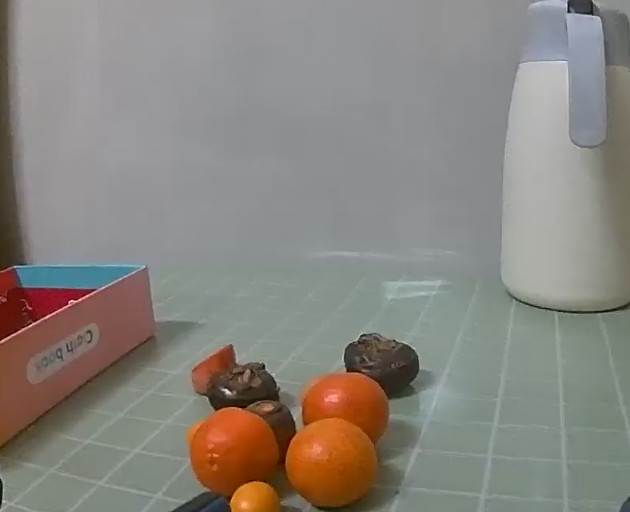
| more distant: pixel 7,325 or pixel 135,175 | pixel 135,175 |
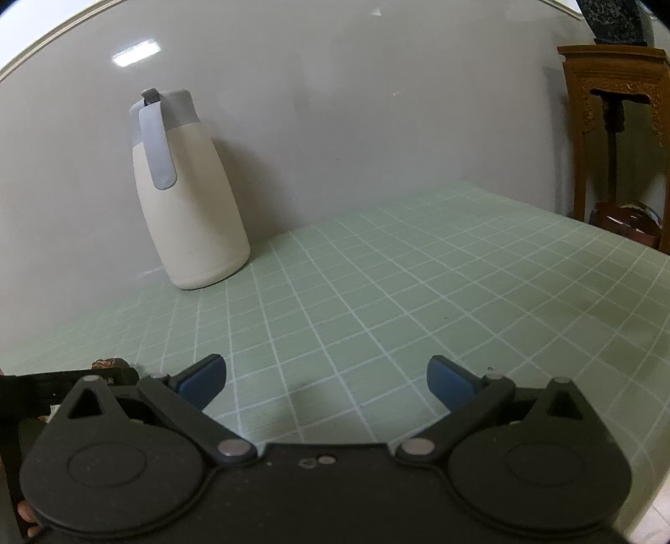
| more distant: pixel 342,388 or pixel 359,41 | pixel 359,41 |
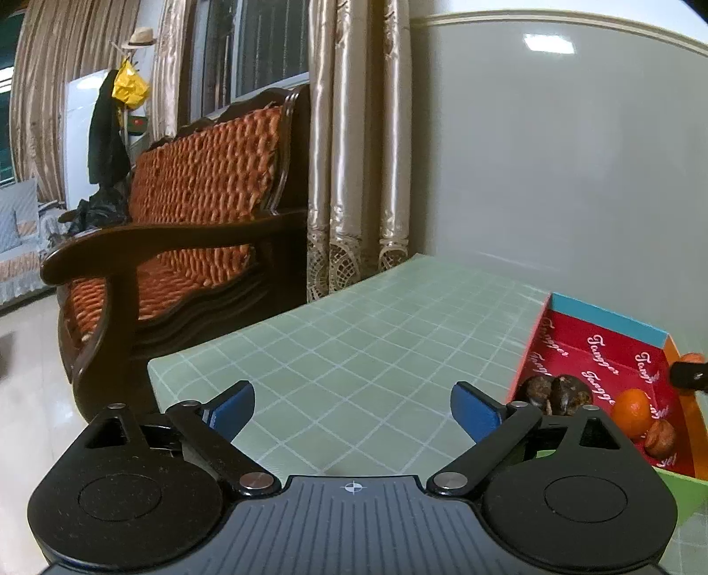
| more distant: pixel 198,291 or pixel 305,393 | pixel 198,291 |
